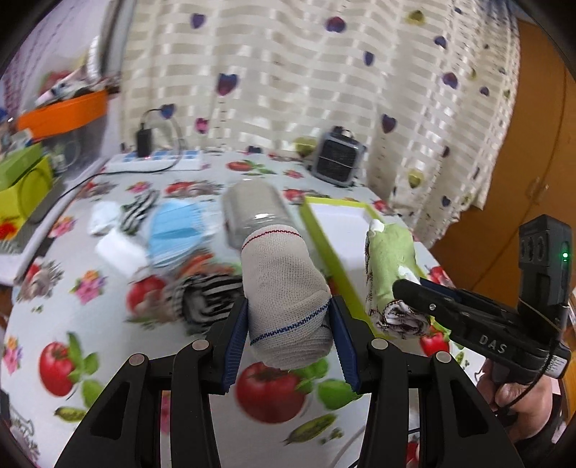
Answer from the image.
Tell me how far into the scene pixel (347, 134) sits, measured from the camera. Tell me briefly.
630 millimeters, roughly.
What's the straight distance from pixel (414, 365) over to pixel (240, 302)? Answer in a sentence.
My estimate is 85 millimeters.
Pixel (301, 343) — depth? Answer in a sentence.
The camera is 94 millimeters from pixel (301, 343).
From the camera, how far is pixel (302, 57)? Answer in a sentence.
Pixel (302, 57) sits about 447 millimeters away.
